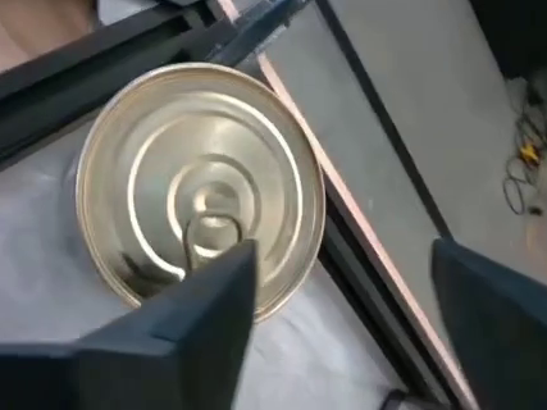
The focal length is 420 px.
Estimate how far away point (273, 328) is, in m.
0.19
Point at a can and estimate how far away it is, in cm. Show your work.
Position in the image: (197, 178)
Edge pixels: (77, 172), (324, 203)
Apparent size = √((324 - 77)² + (203 - 172)²) = 249 px
Physical size ≈ 8.2 cm
Depth = focal length × physical size / apparent size = 420 × 8.2 / 249 = 13.8 cm
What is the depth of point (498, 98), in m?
2.18
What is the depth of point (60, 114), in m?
0.14
